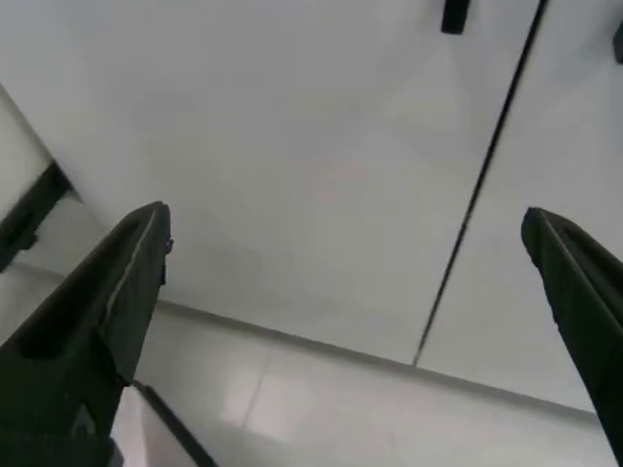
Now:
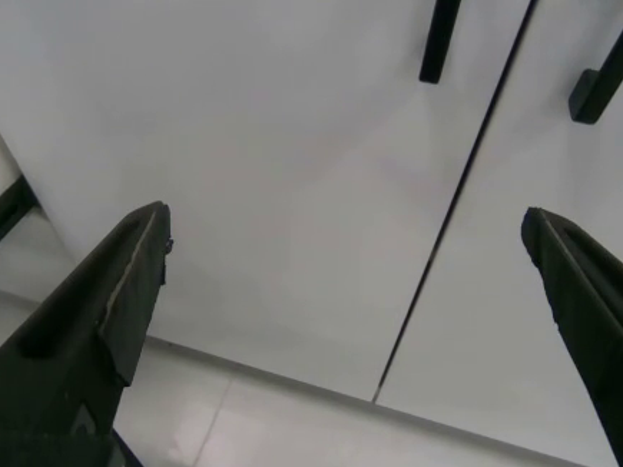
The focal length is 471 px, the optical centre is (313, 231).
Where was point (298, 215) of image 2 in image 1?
[324, 184]
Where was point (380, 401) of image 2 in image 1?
[421, 365]
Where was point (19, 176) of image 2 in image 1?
[50, 162]
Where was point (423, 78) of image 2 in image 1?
[445, 29]
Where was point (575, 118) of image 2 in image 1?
[620, 60]
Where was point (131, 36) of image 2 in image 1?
[136, 10]
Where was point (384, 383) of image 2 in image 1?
[423, 347]
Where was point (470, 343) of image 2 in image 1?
[511, 306]
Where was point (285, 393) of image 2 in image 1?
[326, 358]
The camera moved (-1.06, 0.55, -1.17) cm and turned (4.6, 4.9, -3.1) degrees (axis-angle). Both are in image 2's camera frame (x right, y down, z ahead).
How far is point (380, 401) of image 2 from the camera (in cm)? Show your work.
Match in image 1: (421, 365)
Lens distortion: small
Without the rotation = (421, 365) rotated by (-4.6, -4.9, 3.1) degrees = (373, 409)
Disparity in y = 409 - 401 = 8 px, too small to triangulate
Estimated depth ≈ 60.3 cm
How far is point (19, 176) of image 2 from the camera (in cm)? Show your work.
Match in image 1: (50, 162)
Lens distortion: small
Without the rotation = (50, 162) rotated by (-4.6, -4.9, 3.1) degrees = (1, 182)
Disparity in x = 1 - 19 = -18 px
Pixels from centre = 1 - 313 = -312 px
Depth = (focal length * move right - pixels from centre * move ahead) / disparity = (471 * (-1.06) - (-312) * (-1.17)) / (-18) = (-499.26 - 365.04) / (-18) = -864.3 / (-18) = 48.0 cm
